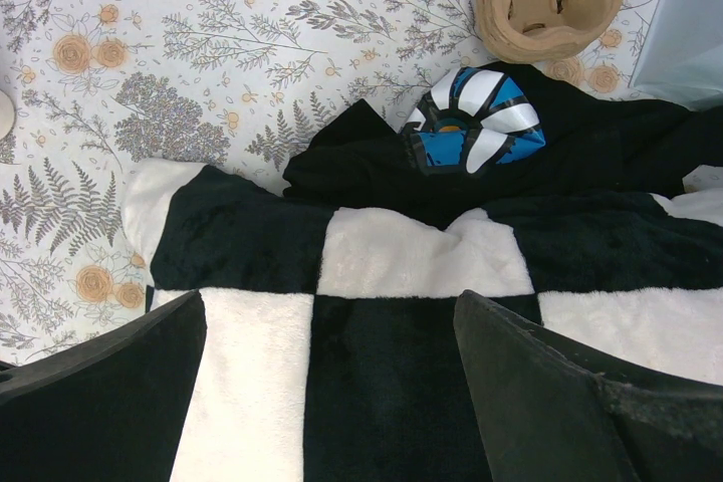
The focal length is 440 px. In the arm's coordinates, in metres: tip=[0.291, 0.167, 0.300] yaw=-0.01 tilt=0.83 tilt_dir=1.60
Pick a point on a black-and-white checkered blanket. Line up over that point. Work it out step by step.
Black-and-white checkered blanket: pixel (331, 401)
Going straight down, the gripper lands at: (340, 262)
Error right in the image ≈ -0.005 m
Error up in the image ≈ -0.087 m
Image right, in the arm's axes = (cos(yaw), sin(yaw)) = (cos(-0.01), sin(-0.01)) = (1.000, -0.010)
Image up, in the arm's axes = (-sin(yaw), cos(yaw)) = (0.010, 1.000)
Move = error right · image right + error up · image up = -0.005 · (1.000, -0.010) + (-0.087) · (0.010, 1.000) = (-0.006, -0.087) m
Goal = tip + move = (0.291, 0.167) + (-0.006, -0.087) = (0.285, 0.080) m
Length of the move = √((-0.006)² + (-0.087)²) = 0.087 m
Lined up to begin with (within 0.02 m)? 0.087 ≥ 0.02, so no
